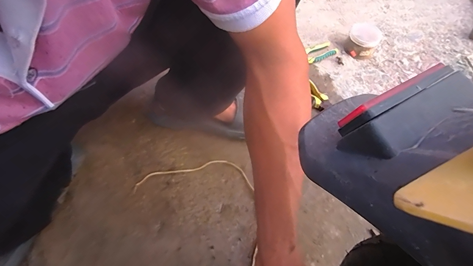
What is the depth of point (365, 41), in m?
0.77
